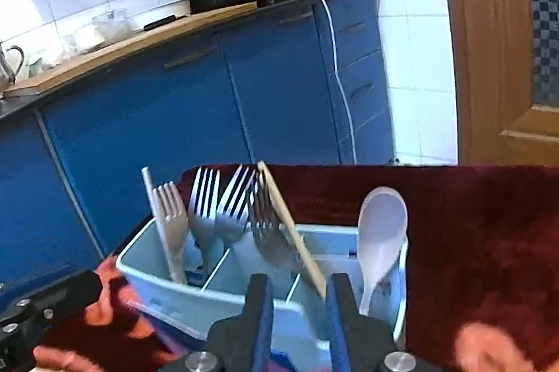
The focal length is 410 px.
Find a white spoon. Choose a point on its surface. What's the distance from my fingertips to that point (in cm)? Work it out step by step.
Where the fingertips would meet: at (299, 295), depth ~ 12.9 cm
White spoon: at (384, 214), depth ~ 22.3 cm
Forward = object depth - fingertip depth = 22.3 - 12.9 = 9.4 cm
Right of the fingertips ~ 4.9 cm
Down from the fingertips ~ -1.9 cm
Total distance = sqrt(forward**2 + right**2 + down**2) = sqrt(9.4**2 + 4.9**2 + (-1.9)**2) = 10.8 cm
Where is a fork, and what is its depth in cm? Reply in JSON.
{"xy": [164, 199], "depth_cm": 27.4}
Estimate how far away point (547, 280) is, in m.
0.296
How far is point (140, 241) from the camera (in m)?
0.288
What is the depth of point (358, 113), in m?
1.439
